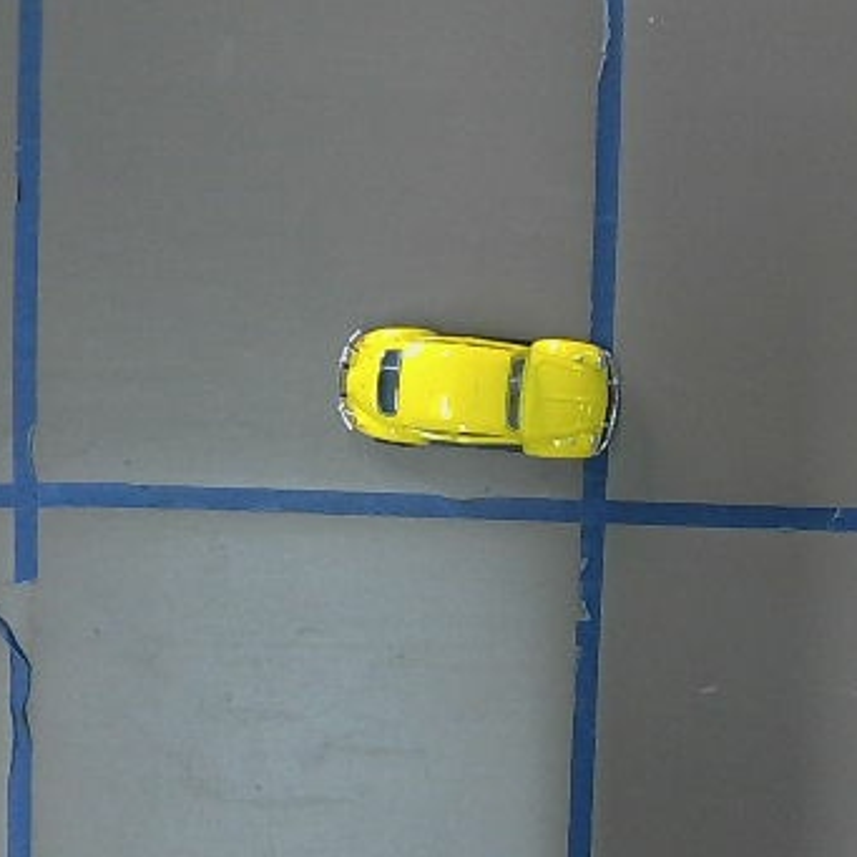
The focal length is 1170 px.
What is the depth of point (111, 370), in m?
0.49
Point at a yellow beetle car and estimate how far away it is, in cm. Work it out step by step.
Location: (415, 385)
Endpoints: (341, 381), (616, 403)
Apparent span = √((616 − 341)² + (403 − 381)²) = 276 px
Physical span ≈ 11.1 cm
Distance = focal length × physical span / apparent span = 1170 × 11.1 / 276 = 47.1 cm
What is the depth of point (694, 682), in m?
0.49
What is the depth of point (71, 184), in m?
0.48
